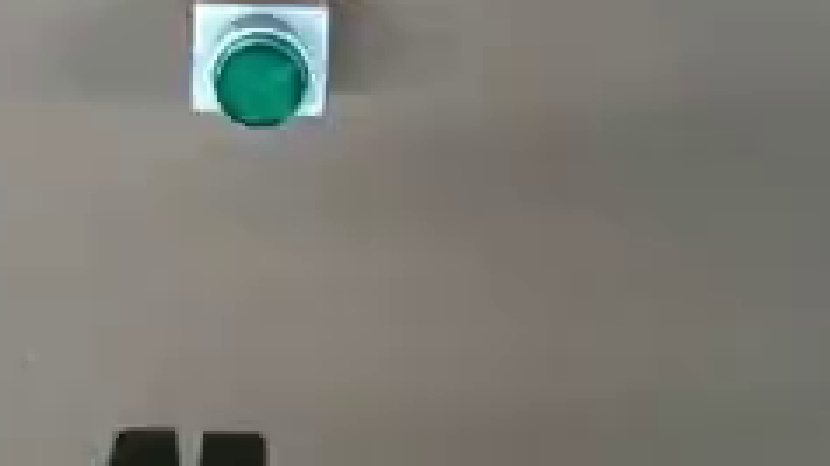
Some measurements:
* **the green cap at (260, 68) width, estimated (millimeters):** 24
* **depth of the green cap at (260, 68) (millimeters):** 342
